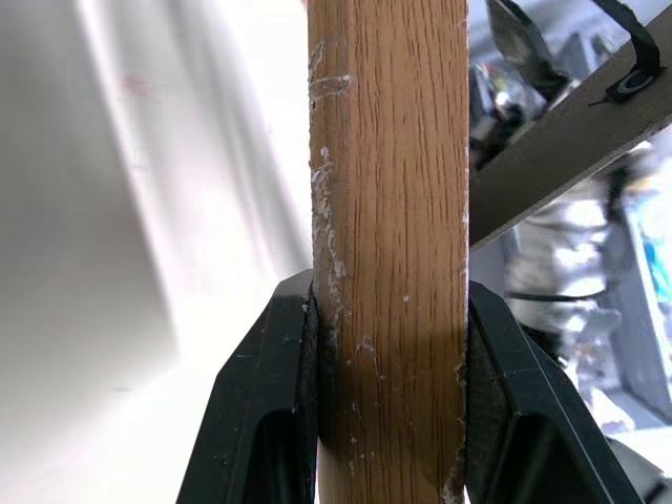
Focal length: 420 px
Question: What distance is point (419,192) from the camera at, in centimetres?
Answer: 7.1 cm

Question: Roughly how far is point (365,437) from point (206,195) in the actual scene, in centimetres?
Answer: 19.3 cm

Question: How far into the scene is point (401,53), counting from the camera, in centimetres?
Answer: 7.3 cm

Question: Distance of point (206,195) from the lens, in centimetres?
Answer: 23.5 cm

